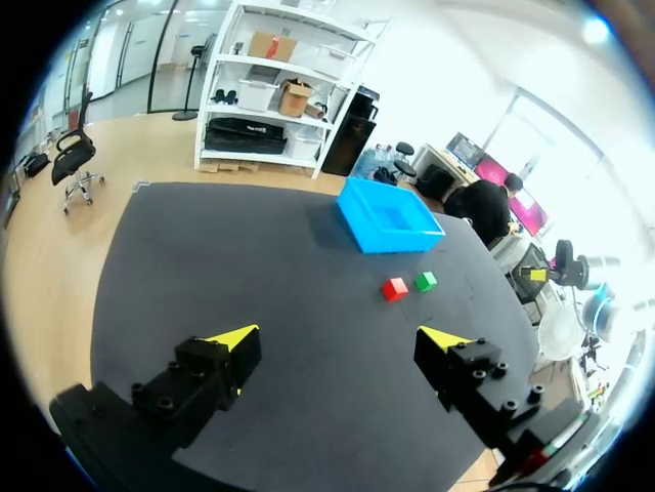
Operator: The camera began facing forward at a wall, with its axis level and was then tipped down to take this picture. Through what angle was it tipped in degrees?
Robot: 41°
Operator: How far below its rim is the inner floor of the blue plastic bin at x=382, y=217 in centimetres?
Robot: 6.4cm
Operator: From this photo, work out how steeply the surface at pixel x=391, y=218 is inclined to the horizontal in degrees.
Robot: 2°
